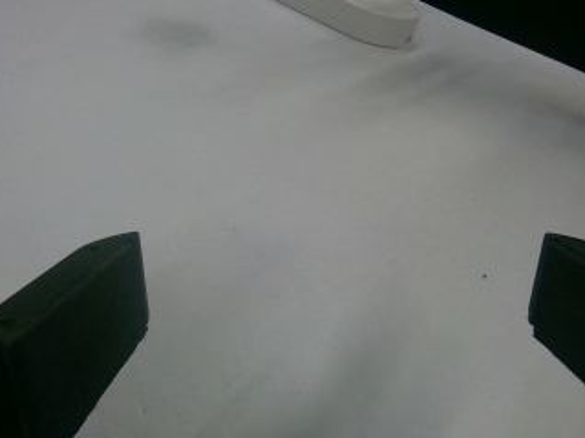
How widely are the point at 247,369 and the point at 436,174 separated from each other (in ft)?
0.596

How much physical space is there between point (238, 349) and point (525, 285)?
0.512 feet

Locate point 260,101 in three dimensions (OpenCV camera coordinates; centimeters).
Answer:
(-2.2, -8.2, 27.7)

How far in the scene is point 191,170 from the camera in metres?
0.214

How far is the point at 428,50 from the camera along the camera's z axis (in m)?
0.419

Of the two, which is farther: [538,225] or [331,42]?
[331,42]

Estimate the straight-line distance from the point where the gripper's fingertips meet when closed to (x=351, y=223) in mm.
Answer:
101

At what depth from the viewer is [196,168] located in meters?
0.216

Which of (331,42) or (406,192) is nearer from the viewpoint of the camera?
(406,192)

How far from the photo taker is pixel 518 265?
0.217 metres

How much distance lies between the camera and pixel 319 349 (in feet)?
0.521

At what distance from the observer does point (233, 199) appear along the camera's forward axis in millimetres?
206

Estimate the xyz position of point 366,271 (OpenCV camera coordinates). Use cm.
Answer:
(3.6, 2.5, 19.2)

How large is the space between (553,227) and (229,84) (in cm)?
23.7

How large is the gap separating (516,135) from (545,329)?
294mm

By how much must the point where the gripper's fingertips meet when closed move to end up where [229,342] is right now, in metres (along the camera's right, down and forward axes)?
(-0.036, 0.040, 0.040)

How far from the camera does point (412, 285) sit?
192 mm

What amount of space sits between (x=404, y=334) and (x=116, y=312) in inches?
5.06

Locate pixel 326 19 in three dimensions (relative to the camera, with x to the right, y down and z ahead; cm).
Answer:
(3.5, -20.4, 40.2)

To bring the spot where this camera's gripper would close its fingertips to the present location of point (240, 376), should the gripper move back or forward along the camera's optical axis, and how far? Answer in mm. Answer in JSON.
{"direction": "forward", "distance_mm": 32}

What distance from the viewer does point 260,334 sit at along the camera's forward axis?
0.517 ft

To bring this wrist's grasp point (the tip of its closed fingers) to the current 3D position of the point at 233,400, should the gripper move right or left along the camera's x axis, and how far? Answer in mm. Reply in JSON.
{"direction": "left", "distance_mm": 33}

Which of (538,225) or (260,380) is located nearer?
(260,380)

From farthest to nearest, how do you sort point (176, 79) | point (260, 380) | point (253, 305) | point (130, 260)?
point (176, 79), point (253, 305), point (260, 380), point (130, 260)

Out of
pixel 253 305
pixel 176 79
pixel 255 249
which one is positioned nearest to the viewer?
pixel 253 305

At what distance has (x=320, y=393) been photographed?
147 mm

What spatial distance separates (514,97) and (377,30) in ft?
0.490
